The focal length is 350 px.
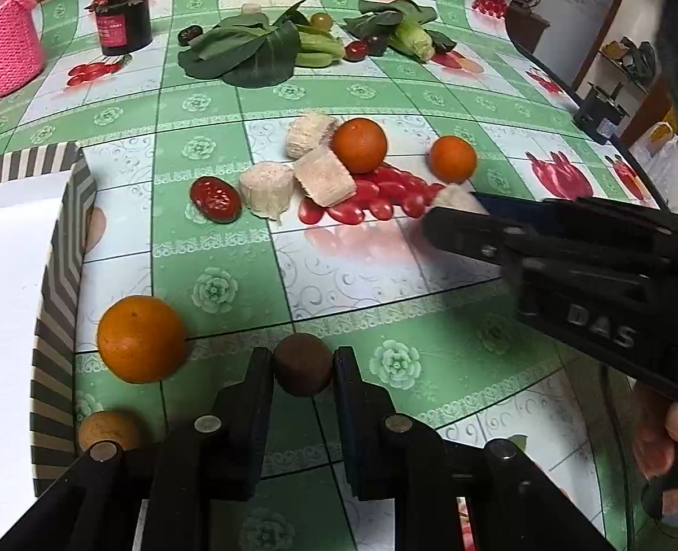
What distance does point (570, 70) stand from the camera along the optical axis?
1.18m

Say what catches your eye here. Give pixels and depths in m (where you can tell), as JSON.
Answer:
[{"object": "small round brown fruit", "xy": [303, 364], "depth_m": 0.112}, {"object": "striped tray", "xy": [53, 293], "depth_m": 0.099}, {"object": "pink-sleeved bottle", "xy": [3, 39]}, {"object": "black jar", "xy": [124, 22], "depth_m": 0.215}]

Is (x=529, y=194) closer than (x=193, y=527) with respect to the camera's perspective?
No

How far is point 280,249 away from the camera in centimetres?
16.2

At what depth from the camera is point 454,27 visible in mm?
422

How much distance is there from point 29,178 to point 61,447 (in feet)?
0.47

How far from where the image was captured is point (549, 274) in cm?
8.4

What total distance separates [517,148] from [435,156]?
12.0cm

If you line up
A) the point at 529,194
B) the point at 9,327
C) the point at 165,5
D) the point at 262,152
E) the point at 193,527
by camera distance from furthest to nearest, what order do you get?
the point at 165,5, the point at 529,194, the point at 262,152, the point at 9,327, the point at 193,527

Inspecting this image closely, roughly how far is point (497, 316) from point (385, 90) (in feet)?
0.66

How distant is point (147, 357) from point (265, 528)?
0.247 feet

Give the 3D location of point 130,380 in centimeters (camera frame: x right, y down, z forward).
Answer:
(-7.3, 3.8, 10.4)

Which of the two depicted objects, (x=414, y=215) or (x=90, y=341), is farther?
(x=414, y=215)

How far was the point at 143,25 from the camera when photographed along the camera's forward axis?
235 mm

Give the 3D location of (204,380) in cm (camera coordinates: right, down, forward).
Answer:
(-5.2, 4.2, 12.5)

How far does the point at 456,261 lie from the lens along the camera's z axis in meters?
0.18

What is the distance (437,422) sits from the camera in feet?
0.44

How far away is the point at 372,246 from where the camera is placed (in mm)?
173
